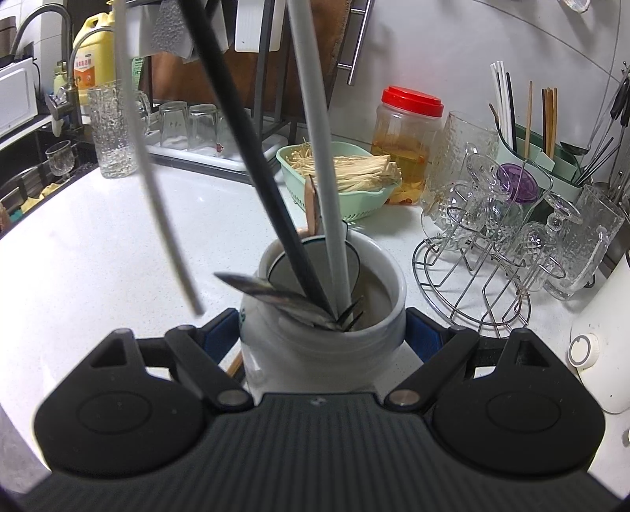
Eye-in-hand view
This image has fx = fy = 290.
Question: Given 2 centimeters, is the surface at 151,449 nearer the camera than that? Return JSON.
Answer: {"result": false}

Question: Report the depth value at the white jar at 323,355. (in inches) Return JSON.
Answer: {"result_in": 3.7}

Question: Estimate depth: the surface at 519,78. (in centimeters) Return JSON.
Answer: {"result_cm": 32.9}

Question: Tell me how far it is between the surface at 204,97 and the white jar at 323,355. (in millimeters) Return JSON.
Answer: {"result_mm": 493}

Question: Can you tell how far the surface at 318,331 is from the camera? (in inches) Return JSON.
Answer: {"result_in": 3.7}

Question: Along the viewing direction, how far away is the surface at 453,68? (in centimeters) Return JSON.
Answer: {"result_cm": 36.5}

